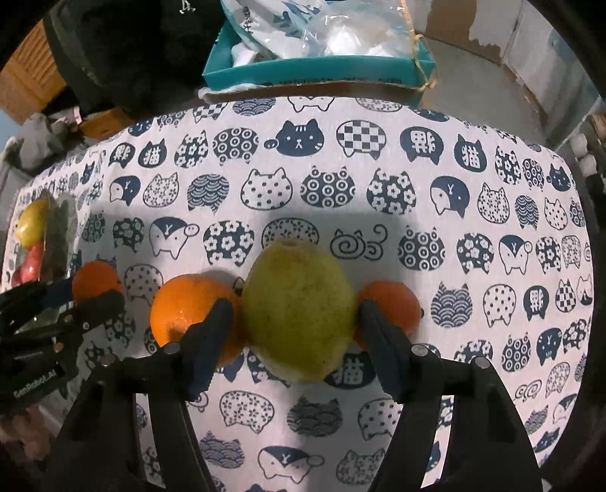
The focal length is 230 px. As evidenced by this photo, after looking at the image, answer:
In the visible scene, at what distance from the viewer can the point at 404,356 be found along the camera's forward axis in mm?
69

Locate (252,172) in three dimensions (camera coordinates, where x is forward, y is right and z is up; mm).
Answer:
(183, -33, 59)

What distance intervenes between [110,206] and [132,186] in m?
0.032

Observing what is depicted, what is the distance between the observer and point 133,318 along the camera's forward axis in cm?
16.4

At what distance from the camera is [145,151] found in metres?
0.199

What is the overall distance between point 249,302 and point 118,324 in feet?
0.521

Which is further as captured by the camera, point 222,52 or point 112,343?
point 222,52

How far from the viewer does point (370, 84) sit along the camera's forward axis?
272 millimetres

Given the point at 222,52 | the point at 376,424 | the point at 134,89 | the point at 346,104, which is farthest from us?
the point at 134,89

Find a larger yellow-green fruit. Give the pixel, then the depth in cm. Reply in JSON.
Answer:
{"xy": [299, 310], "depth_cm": 9.4}

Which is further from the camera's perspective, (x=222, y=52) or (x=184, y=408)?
(x=222, y=52)

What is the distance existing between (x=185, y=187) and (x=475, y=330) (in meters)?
0.271

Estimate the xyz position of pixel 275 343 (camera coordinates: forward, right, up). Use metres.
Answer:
(0.096, -0.008, -0.044)

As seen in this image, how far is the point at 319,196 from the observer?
0.174 metres

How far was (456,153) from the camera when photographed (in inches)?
6.02

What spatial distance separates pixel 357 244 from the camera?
165 mm

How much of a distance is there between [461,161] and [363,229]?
0.365ft

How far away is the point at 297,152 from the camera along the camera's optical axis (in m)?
0.179
